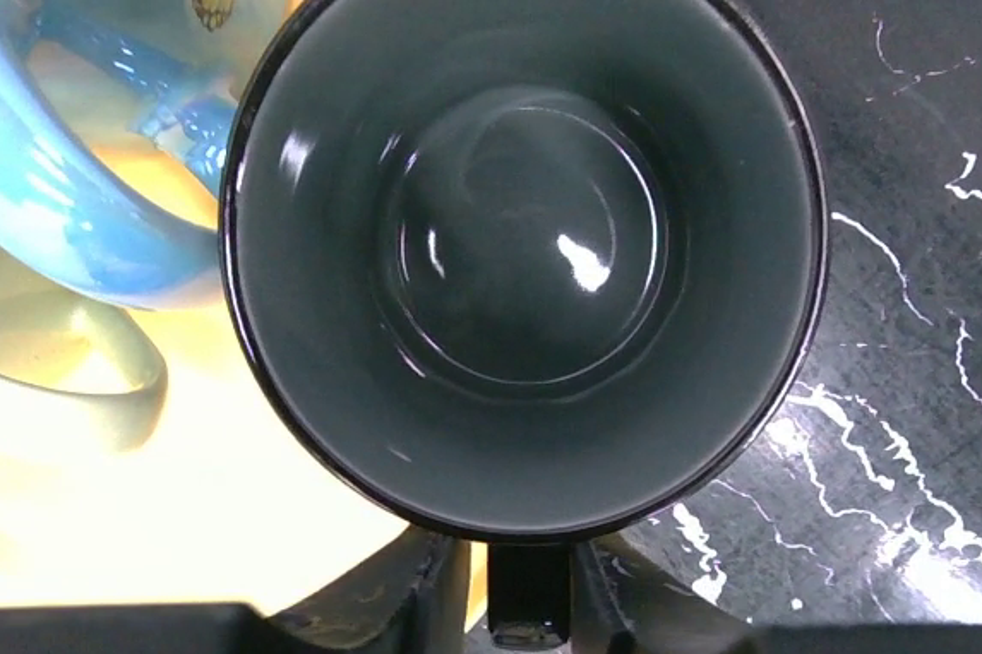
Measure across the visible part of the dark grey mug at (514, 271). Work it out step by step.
Real size ≈ 9.1 cm
Endpoints: (225, 271), (823, 271)
Size in pixels = 823 − 225 = 598 px
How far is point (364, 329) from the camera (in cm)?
12.6
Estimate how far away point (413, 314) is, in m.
0.138
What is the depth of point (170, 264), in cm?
9.4
